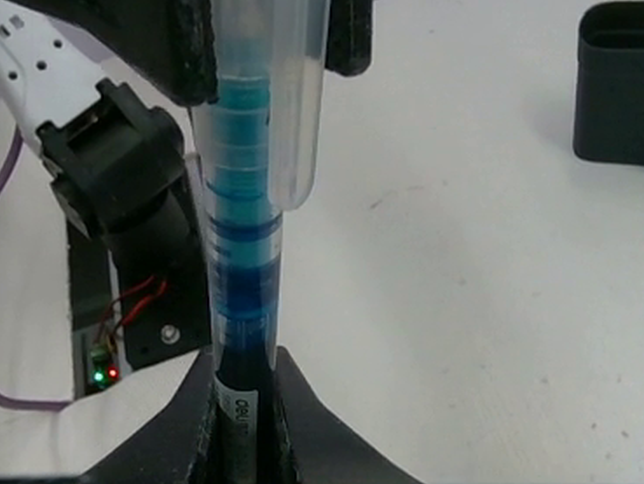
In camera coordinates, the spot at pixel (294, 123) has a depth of 8.8 cm.
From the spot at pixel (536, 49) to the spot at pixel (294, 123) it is 57.0 cm.
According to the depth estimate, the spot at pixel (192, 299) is 49.0 cm from the camera.
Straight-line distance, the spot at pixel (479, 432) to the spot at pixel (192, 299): 21.4 cm.
